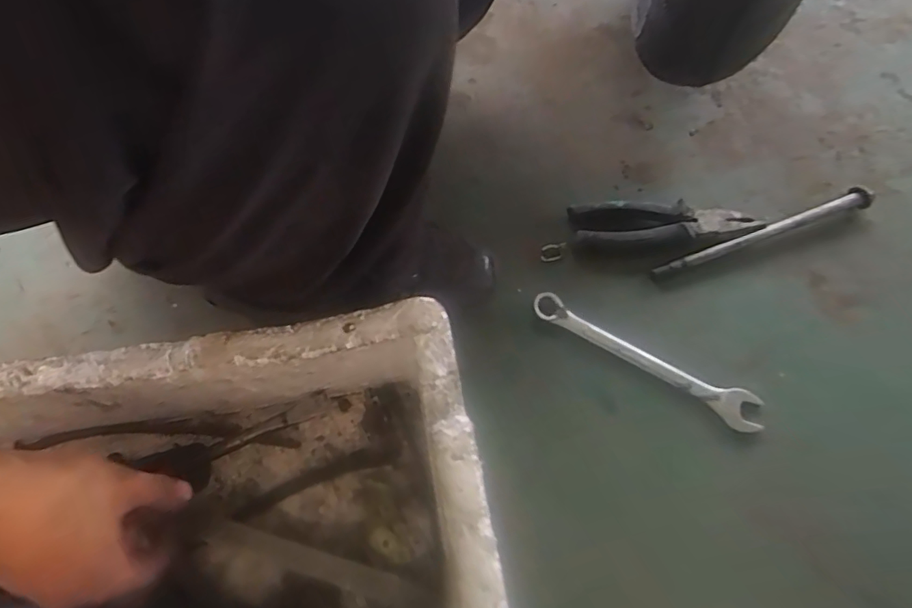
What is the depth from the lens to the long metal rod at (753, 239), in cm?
52.0
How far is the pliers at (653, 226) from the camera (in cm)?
53.2
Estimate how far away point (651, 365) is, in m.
0.48
